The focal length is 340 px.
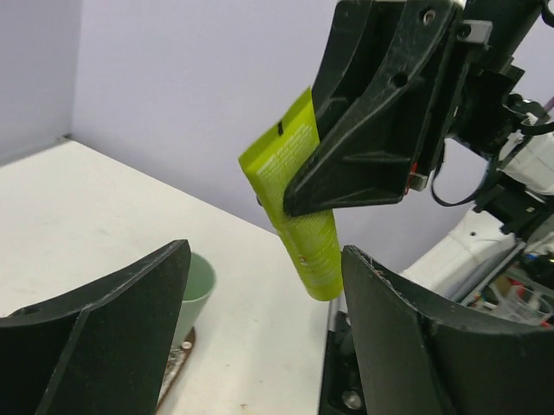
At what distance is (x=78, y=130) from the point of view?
2.779 ft

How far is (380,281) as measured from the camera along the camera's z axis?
9.8 cm

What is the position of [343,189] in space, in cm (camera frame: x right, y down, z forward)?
(3.4, -1.1, 16.9)

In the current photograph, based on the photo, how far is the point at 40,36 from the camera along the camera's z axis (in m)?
0.643

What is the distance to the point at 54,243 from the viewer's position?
1.820 feet

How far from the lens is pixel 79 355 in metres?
0.069

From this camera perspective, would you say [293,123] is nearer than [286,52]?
Yes

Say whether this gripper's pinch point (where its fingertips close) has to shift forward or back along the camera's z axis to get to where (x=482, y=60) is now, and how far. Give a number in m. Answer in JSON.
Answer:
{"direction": "forward", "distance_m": 0.071}

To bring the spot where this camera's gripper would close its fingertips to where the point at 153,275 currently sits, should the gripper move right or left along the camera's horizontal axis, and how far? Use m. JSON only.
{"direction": "left", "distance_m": 0.034}

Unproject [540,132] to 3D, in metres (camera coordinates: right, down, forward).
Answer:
(0.209, -0.062, 0.264)

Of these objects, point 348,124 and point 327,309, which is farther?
point 327,309

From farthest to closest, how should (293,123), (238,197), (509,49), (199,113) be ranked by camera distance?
(238,197)
(199,113)
(509,49)
(293,123)

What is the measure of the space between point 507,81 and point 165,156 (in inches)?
28.68

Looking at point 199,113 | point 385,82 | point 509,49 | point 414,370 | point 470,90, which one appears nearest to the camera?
point 414,370

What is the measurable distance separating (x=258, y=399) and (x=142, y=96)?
2.187 ft

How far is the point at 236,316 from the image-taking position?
57.6 centimetres

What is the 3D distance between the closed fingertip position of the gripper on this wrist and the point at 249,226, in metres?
0.662

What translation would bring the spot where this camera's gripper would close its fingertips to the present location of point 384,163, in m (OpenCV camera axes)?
(0.061, -0.042, 0.026)

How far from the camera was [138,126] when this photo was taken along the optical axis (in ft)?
2.650

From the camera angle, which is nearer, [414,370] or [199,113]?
[414,370]

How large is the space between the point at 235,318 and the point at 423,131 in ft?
1.560

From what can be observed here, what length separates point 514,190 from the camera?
447 millimetres

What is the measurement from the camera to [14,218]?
564 mm

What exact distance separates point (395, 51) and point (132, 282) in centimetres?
15.1

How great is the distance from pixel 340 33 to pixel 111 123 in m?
0.780

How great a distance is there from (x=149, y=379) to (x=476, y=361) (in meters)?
0.094

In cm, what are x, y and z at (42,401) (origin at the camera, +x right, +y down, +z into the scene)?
(-4.4, 3.6, 6.3)
